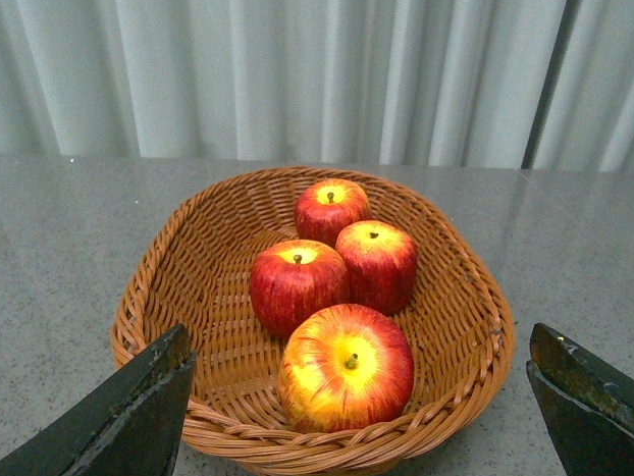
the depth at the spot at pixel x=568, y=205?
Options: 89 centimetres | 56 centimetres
56 centimetres
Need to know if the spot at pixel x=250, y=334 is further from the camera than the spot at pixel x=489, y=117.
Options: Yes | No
No
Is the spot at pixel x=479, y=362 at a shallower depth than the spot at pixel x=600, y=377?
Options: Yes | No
No
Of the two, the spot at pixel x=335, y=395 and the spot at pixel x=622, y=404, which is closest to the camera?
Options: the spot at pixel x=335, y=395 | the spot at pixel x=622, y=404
the spot at pixel x=622, y=404
